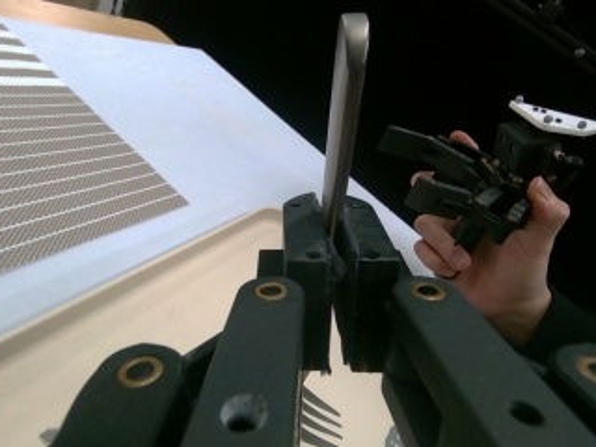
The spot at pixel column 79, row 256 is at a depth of 222 millimeters.
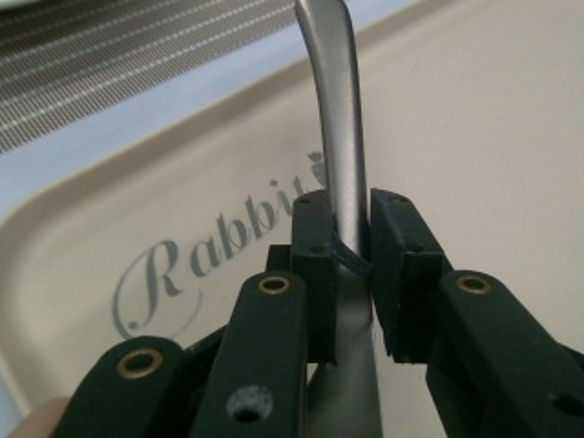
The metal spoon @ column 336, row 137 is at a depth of 97 millimeters.
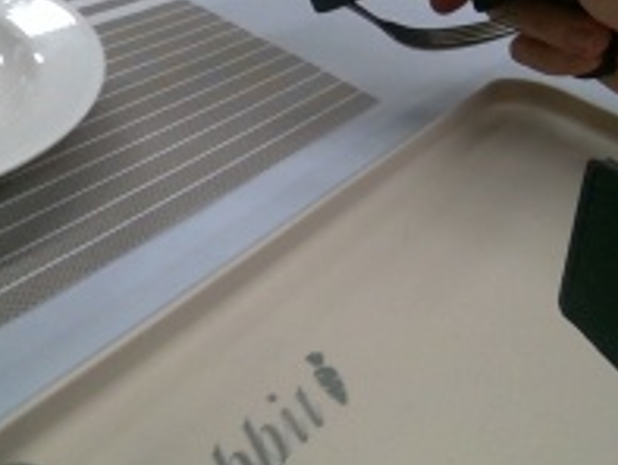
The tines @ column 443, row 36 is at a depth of 448 millimeters.
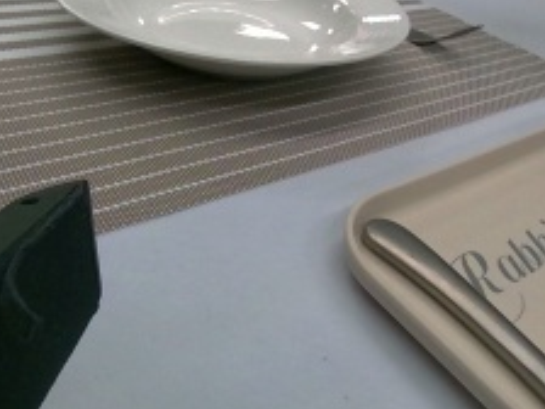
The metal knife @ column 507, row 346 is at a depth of 166 millimeters.
